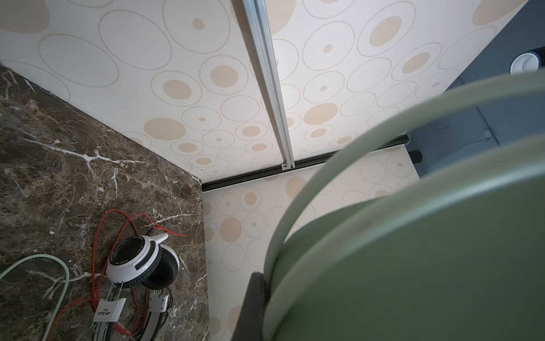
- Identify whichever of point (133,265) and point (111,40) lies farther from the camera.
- I think point (133,265).
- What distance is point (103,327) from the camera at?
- It's about 33.2 cm away.
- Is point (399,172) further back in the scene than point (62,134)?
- yes
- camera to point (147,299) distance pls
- Close to 48.4 cm.
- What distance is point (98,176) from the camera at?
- 42.3 cm or so.
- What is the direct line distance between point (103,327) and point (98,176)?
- It's about 27.4 cm.
